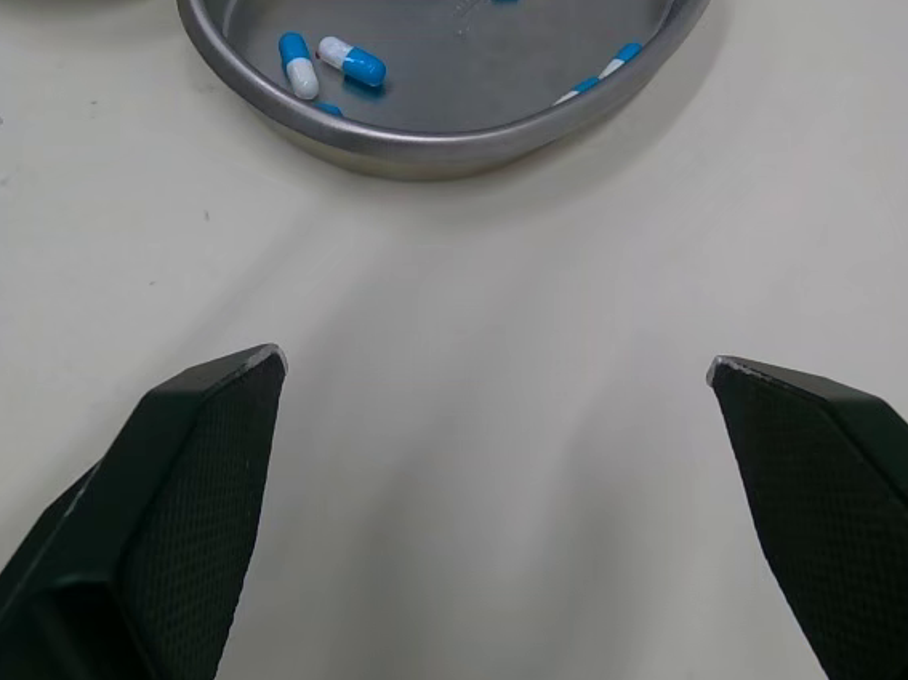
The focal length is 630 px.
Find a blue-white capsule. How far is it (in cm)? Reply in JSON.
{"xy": [354, 61], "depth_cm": 17.0}
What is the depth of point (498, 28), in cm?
18.8
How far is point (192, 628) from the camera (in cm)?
6.6
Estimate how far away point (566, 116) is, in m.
0.154
